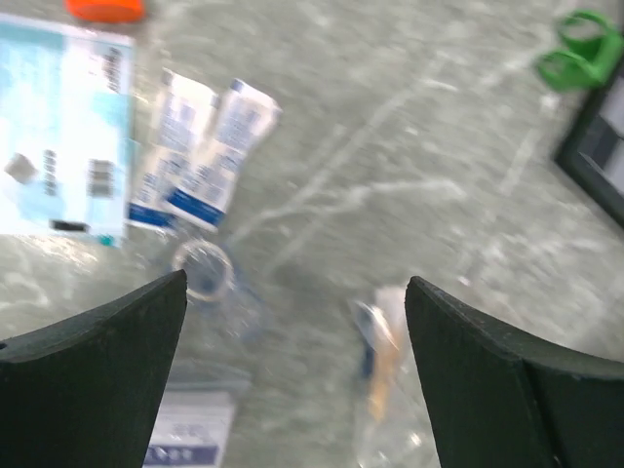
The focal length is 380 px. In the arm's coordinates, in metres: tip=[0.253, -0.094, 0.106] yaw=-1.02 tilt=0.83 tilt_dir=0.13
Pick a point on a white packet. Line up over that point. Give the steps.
White packet: at (250, 112)
Where the gripper would land: (240, 244)
Offset right in the picture ≈ 0.006 m
Offset up in the picture ≈ 0.078 m
Picture right, in the arm's axes = (cos(yaw), sin(yaw)) = (cos(-1.02), sin(-1.02)) = (0.523, -0.852)
Picture up, in the arm's axes = (-sin(yaw), cos(yaw)) = (0.852, 0.523)
Move = offset right × picture right + offset up × picture up = 0.006 × (0.523, -0.852) + 0.078 × (0.852, 0.523) = (0.070, 0.036) m
Target = tip + move = (0.253, -0.094) + (0.070, 0.036) = (0.323, -0.058) m
Distance to move = √(0.070² + 0.036²) = 0.079 m
Already lined up (within 0.02 m)? 0.079 ≥ 0.02, so no
